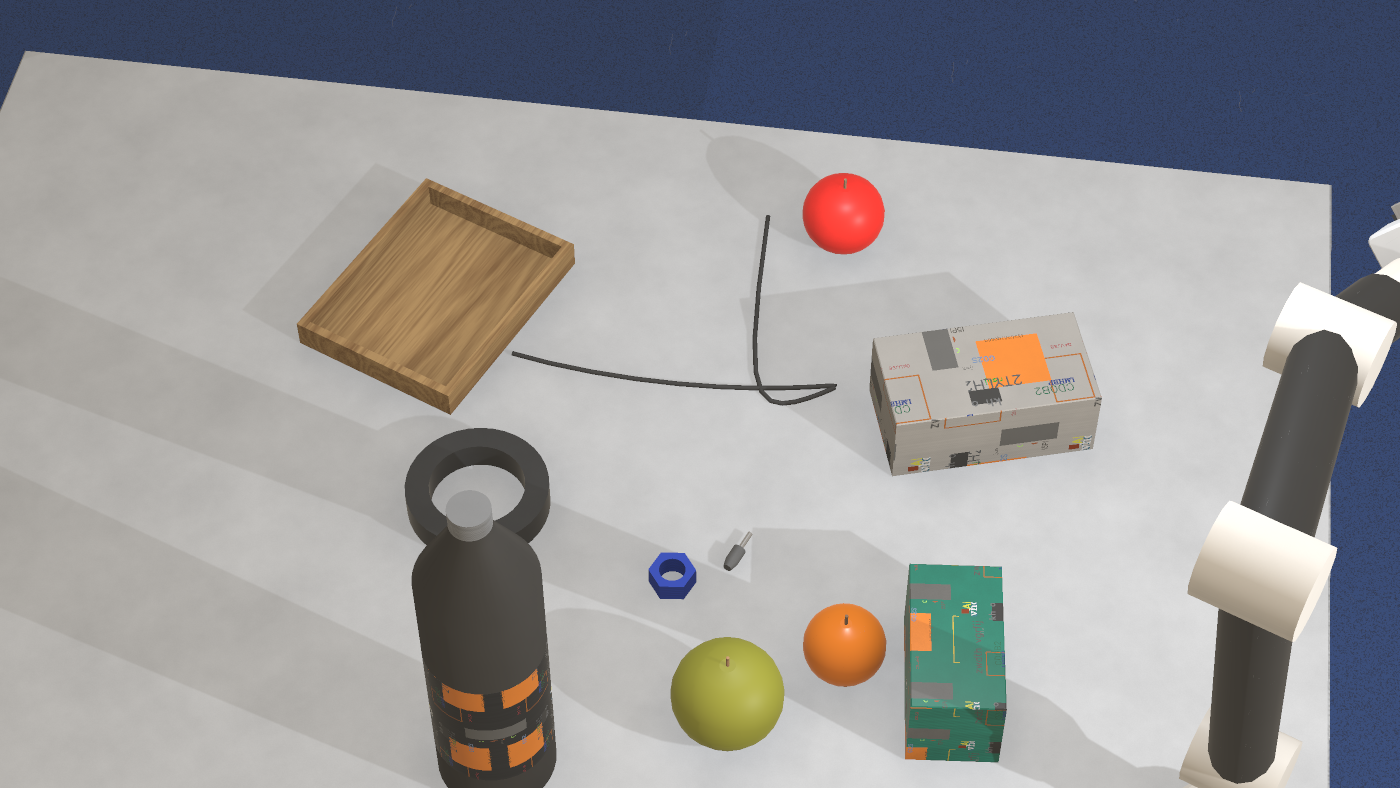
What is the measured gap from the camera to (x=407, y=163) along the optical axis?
7.922 feet

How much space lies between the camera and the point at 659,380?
2.257 metres

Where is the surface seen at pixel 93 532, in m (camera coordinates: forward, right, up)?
(2.167, -0.478, -0.109)

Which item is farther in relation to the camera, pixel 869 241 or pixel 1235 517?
pixel 869 241

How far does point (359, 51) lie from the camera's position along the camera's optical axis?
336.1cm

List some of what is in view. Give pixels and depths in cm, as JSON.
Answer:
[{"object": "plug", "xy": [736, 554], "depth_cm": 214.0}]

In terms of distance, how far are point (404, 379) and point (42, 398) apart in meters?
0.298

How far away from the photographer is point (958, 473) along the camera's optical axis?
220.1 centimetres

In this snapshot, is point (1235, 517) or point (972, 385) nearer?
point (1235, 517)

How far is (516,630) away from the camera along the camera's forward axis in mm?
1847

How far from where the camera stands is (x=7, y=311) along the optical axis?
231.0 cm

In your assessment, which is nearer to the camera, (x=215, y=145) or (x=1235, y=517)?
(x=1235, y=517)

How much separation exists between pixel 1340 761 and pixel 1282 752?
0.907m

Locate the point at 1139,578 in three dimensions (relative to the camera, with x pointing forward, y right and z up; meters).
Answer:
(2.138, 0.341, -0.143)

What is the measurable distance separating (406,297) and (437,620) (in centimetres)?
53.8

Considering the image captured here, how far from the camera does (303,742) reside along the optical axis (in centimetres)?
204.7

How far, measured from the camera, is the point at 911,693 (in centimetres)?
198.6

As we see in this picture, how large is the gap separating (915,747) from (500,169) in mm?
685
